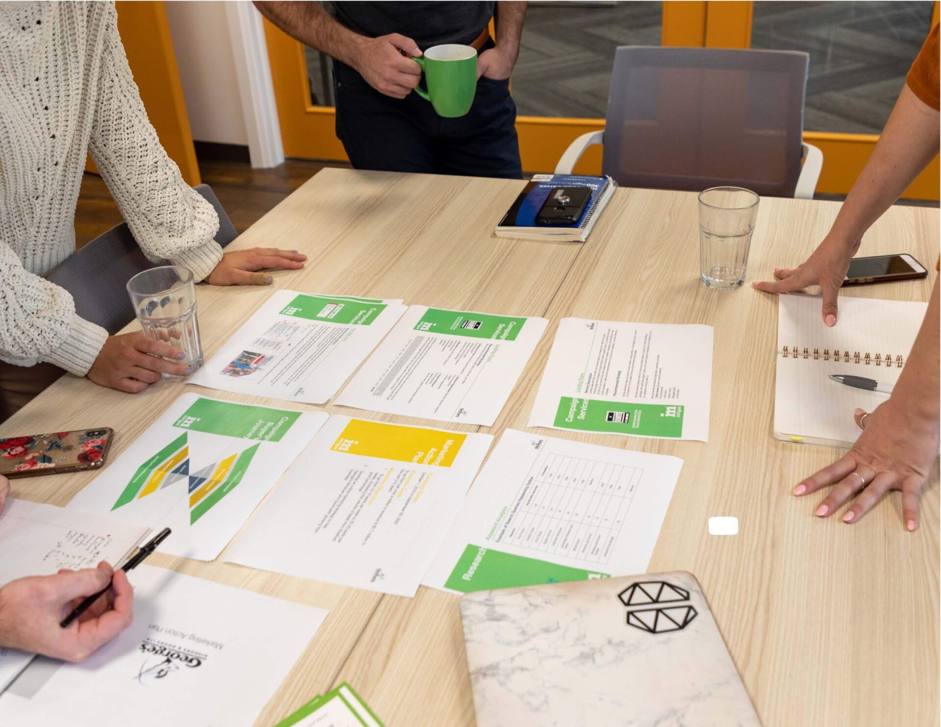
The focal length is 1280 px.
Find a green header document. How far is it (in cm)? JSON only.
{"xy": [555, 516], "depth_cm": 146.1}
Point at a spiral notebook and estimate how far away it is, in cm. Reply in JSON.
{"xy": [836, 353], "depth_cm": 169.3}
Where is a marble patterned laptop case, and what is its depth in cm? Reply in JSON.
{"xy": [602, 656], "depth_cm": 127.9}
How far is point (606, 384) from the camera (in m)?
1.666
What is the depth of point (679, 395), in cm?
163.5
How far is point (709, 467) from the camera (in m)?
1.512
